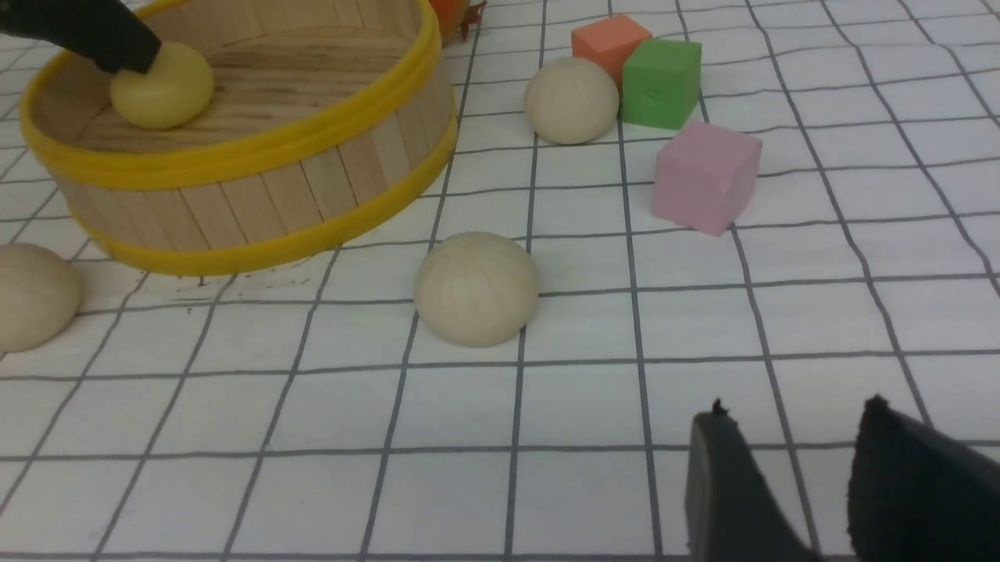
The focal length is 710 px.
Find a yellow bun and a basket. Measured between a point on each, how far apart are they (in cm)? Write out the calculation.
Yellow bun: at (161, 98), depth ≈ 39.4 cm
Basket: at (223, 196), depth ≈ 32.2 cm
Difference across the image ≈ 9.0 cm
Depth difference = 39.4 - 32.2 = 7.2 cm
Distance = √(difference across the image² + depth difference²) = √(9.0² + 7.2²) = 11.5 cm
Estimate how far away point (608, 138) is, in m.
0.39
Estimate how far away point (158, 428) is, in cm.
29.3
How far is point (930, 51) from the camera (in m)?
0.41
